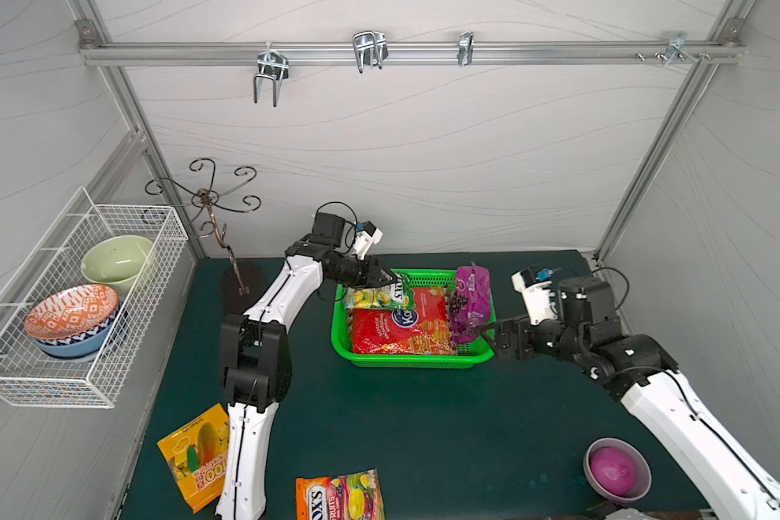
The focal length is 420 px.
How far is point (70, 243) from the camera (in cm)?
71.4
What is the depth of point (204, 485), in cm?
77.2
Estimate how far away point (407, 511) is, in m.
0.788
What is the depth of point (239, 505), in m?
0.642
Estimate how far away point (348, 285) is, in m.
0.932
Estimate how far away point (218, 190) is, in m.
0.924
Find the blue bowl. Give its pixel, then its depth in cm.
(86, 341), 58.2 cm
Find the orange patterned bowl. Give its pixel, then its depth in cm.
(64, 312), 64.2 cm
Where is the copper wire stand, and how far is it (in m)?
(203, 199), 0.904 m
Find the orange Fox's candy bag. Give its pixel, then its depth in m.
(331, 509), 0.781 m
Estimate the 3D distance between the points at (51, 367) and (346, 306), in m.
0.544
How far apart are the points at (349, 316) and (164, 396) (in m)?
0.455
